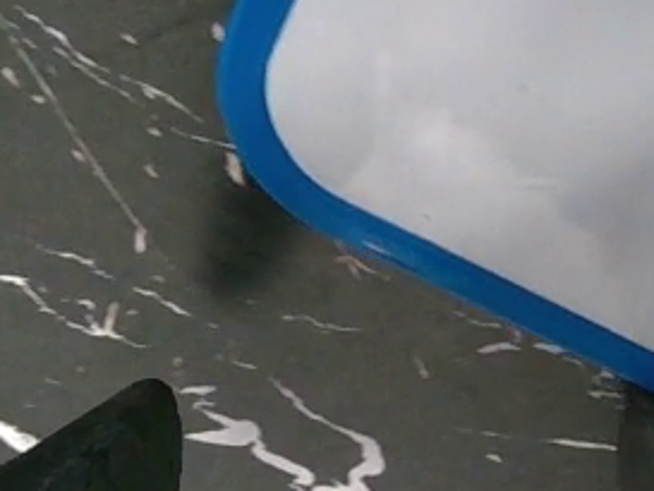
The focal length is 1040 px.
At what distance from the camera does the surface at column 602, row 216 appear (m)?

0.125 m

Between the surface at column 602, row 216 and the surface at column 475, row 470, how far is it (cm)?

5.6 cm

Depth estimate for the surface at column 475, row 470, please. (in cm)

16.4 cm

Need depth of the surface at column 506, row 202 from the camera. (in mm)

127 mm

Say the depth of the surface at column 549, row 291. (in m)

0.135 m

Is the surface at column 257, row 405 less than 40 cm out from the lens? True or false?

true

